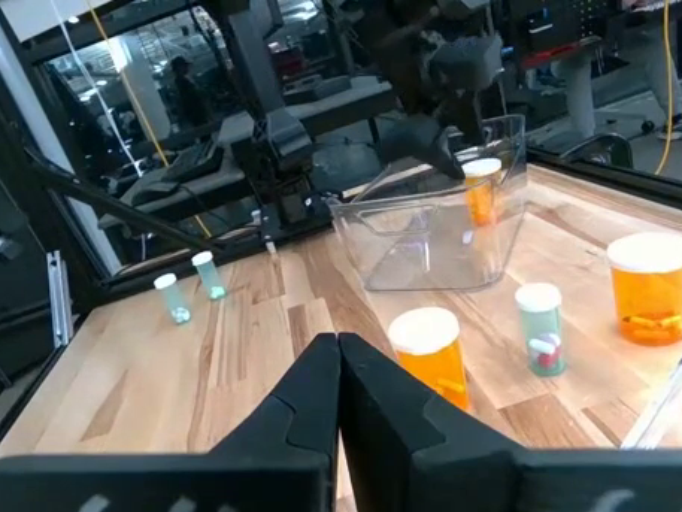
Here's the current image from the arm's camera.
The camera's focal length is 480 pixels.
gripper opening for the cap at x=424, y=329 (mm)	46
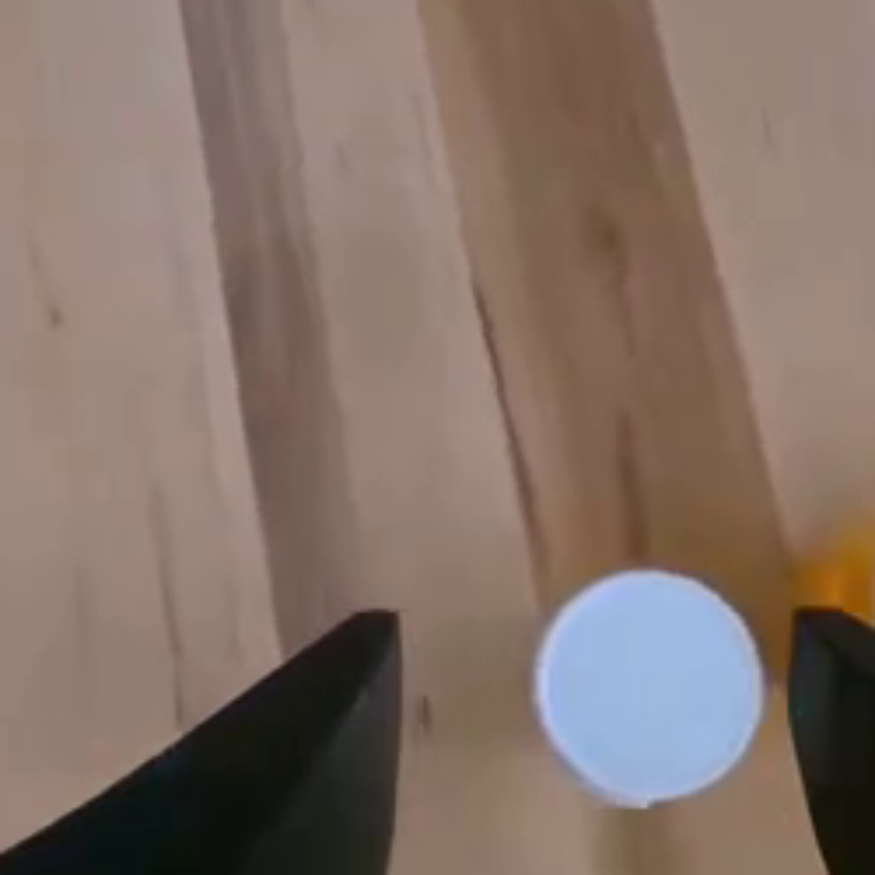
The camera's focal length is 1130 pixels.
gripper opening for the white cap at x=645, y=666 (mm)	26
